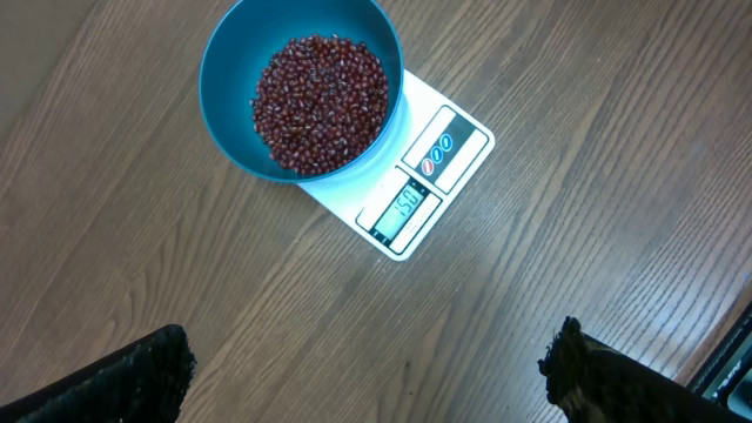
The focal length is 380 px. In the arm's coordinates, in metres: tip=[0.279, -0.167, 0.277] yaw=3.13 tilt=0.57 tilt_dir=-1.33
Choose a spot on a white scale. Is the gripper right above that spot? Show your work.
White scale: pixel (390, 195)
Going straight down, the gripper lands at: (421, 273)
Error right in the image: about -0.028 m
Error up in the image: about 0.075 m
Image right, in the arm's axes = (cos(yaw), sin(yaw)) = (cos(3.13), sin(3.13)) = (-1.000, 0.012)
Image up, in the arm's axes = (-sin(yaw), cos(yaw)) = (-0.012, -1.000)
Move = error right * image right + error up * image up = -0.028 * (-1.000, 0.012) + 0.075 * (-0.012, -1.000) = (0.027, -0.075) m
New position = tip + move = (0.279, -0.167) + (0.027, -0.075) = (0.306, -0.242) m
Length of the move = sqrt(0.027^2 + (-0.075)^2) = 0.080 m
Lined up (within 0.02 m)? 0.080 >= 0.02, so no
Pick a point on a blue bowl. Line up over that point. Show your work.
Blue bowl: pixel (254, 31)
Going straight down, the gripper lands at: (421, 273)
Error right in the image: about -0.142 m
Error up in the image: about 0.213 m
Image right, in the arm's axes = (cos(yaw), sin(yaw)) = (cos(3.13), sin(3.13)) = (-1.000, 0.012)
Image up, in the arm's axes = (-sin(yaw), cos(yaw)) = (-0.012, -1.000)
Move = error right * image right + error up * image up = -0.142 * (-1.000, 0.012) + 0.213 * (-0.012, -1.000) = (0.139, -0.215) m
New position = tip + move = (0.279, -0.167) + (0.139, -0.215) = (0.418, -0.382) m
Length of the move = sqrt(0.139^2 + (-0.215)^2) = 0.256 m
Lined up to begin with (within 0.02 m)? 0.256 >= 0.02, so no
